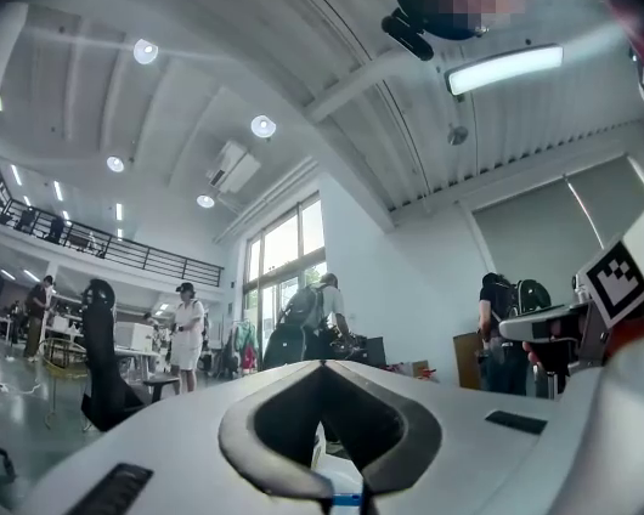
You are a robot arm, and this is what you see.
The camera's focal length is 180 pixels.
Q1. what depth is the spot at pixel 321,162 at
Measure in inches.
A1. 68.9 inches.

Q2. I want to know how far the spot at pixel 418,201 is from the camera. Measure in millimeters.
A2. 2758 millimeters.

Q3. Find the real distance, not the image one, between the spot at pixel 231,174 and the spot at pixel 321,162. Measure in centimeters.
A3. 447.0 centimeters.

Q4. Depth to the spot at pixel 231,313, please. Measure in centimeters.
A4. 556.5 centimeters.

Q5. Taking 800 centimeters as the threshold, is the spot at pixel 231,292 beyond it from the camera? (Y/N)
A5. N.

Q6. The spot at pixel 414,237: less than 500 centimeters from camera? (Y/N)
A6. Y.

